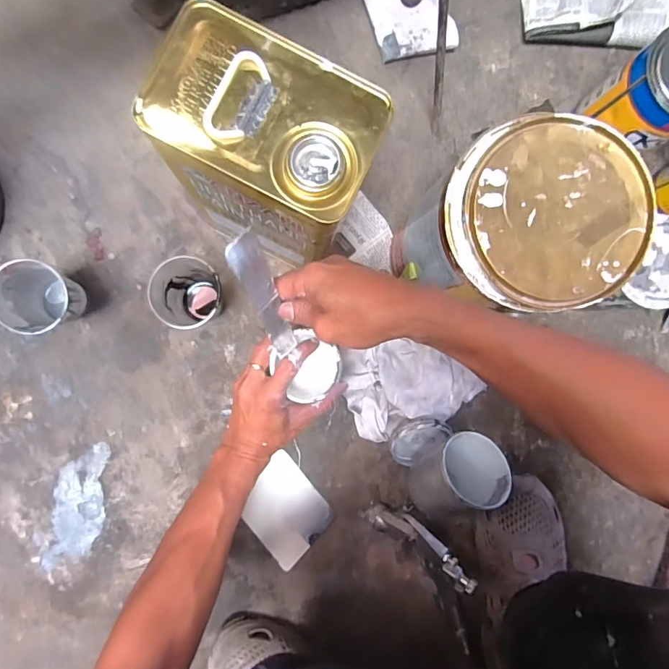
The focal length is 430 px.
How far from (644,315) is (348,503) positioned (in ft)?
1.533

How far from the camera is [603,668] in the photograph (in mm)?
273

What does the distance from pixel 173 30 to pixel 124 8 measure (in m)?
0.345

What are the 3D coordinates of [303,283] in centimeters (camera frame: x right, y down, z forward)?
(-2.5, -3.9, 33.3)

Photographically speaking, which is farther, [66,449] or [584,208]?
[66,449]

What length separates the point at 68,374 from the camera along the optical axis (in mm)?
522

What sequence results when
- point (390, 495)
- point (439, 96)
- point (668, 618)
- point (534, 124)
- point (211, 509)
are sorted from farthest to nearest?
1. point (390, 495)
2. point (439, 96)
3. point (211, 509)
4. point (534, 124)
5. point (668, 618)

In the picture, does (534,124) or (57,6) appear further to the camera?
(57,6)

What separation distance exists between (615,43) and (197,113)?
573 millimetres

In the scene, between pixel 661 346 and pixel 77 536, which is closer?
pixel 77 536

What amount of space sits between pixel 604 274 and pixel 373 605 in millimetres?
483

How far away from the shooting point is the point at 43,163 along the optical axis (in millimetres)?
507

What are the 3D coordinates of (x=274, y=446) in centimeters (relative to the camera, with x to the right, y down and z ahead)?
(-6.4, 11.8, 44.6)

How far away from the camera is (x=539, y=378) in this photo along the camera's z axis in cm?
28.6

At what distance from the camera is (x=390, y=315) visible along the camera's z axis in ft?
1.010

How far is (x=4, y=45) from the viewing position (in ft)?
1.634

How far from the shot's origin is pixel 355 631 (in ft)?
1.823

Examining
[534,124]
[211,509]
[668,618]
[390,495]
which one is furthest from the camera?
[390,495]

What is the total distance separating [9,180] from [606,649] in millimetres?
727

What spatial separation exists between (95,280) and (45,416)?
183mm

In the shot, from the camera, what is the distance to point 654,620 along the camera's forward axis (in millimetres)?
266

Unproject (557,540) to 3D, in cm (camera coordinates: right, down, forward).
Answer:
(27.8, 25.9, 55.1)

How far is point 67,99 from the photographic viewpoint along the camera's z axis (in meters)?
0.513
